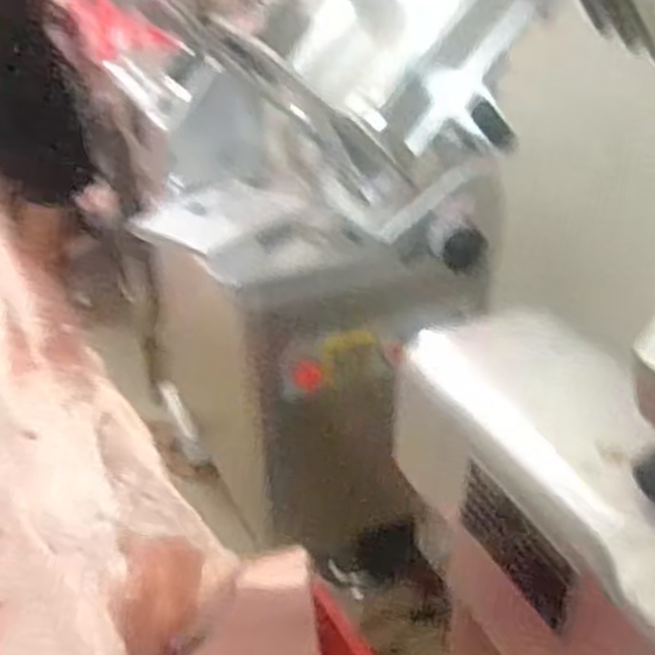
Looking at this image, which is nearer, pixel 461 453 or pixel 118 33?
pixel 461 453

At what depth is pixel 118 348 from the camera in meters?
2.539

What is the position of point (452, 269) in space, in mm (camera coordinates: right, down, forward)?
(182, -78, 1174)

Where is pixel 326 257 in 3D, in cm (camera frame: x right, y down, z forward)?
(0.3, -9.2, 115.9)

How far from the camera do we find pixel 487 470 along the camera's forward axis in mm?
554

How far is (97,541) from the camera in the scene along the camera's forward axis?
0.327 meters

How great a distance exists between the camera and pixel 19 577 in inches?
13.96

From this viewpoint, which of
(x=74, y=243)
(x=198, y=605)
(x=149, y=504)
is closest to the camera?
(x=198, y=605)

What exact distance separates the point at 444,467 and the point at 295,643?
1.150 feet

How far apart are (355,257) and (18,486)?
81.4cm

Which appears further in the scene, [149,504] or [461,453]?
[461,453]

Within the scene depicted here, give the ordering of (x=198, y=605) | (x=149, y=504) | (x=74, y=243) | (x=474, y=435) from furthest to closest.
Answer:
1. (x=74, y=243)
2. (x=474, y=435)
3. (x=149, y=504)
4. (x=198, y=605)

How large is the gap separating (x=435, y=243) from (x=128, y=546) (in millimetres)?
887

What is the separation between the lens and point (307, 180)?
1.409m

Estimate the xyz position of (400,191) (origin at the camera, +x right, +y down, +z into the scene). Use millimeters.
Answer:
(106, -185, 1169)

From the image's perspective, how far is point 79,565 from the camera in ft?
1.082

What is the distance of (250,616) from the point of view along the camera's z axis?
0.826m

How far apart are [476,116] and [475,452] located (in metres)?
0.574

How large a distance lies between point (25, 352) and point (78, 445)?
0.163 feet

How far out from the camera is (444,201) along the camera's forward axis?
1137 mm

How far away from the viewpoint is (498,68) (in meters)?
1.104

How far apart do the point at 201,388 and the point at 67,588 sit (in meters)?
1.498

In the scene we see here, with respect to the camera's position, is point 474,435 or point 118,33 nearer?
point 474,435
